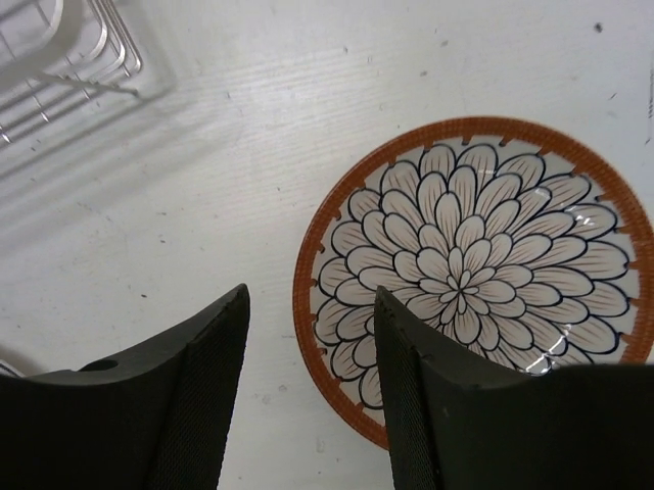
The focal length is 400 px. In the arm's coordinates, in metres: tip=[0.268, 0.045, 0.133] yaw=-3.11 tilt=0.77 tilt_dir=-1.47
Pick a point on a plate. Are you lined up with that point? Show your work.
Plate: pixel (509, 237)
Going straight down, the gripper lands at: (327, 257)
Error right in the image ≈ 0.115 m
Error up in the image ≈ 0.013 m
Image right, in the arm's axes = (cos(yaw), sin(yaw)) = (cos(-3.11), sin(-3.11)) = (-1.000, -0.032)
Image up, in the arm's axes = (-sin(yaw), cos(yaw)) = (0.032, -1.000)
Move = error right × image right + error up × image up = 0.115 × (-1.000, -0.032) + 0.013 × (0.032, -1.000) = (-0.115, -0.017) m
Goal = tip + move = (0.268, 0.045) + (-0.115, -0.017) = (0.153, 0.028) m
Length of the move = √((-0.115)² + (-0.017)²) = 0.116 m
Lined up (within 0.02 m)? 0.116 ≥ 0.02, so no
